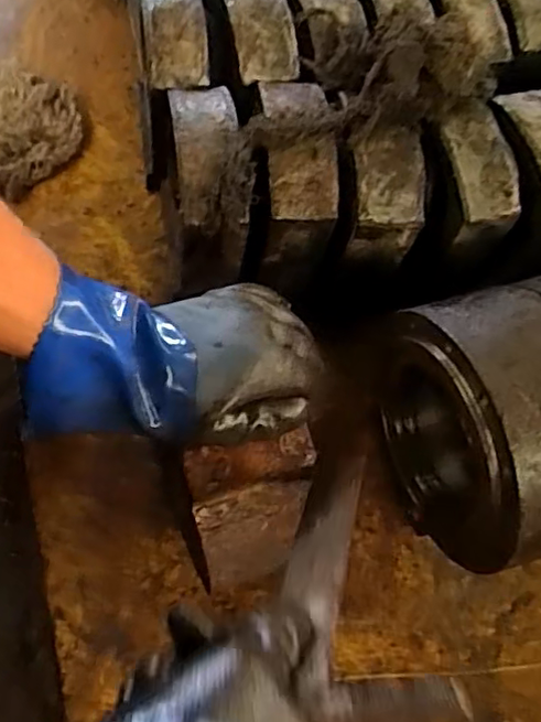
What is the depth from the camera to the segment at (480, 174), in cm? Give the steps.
Edge pixels: (472, 102), (487, 245)
True span across the line of sight ≈ 13.2 cm
Span in the image = sqrt((487 - 472)^2 + (245 - 102)^2) = 144 px
Focal length ≈ 670 px
Depth = focal length * true span / span in the image = 670 * 13.2 / 144 = 61.4 cm
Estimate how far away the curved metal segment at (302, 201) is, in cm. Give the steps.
Edge pixels: (299, 83), (296, 293)
True span across the line of sight ≈ 20.6 cm
Span in the image = sqrt((299 - 296)^2 + (293 - 83)^2) = 210 px
Depth = focal length * true span / span in the image = 670 * 20.6 / 210 = 65.7 cm
